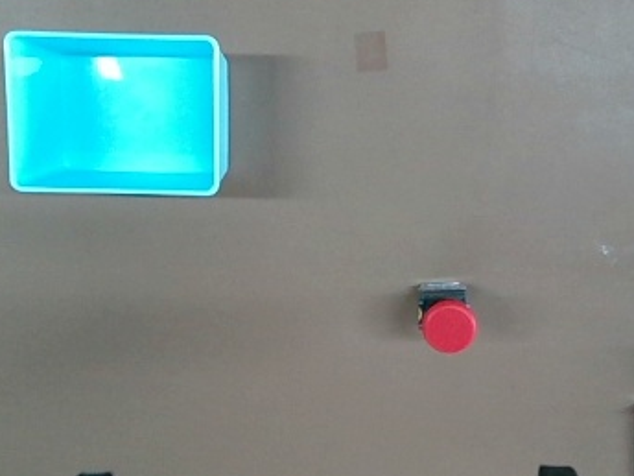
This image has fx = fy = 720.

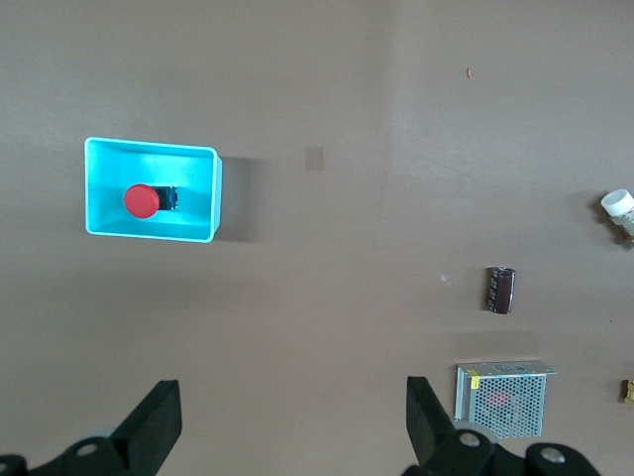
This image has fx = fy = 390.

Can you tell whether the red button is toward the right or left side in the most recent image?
left
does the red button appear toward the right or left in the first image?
right
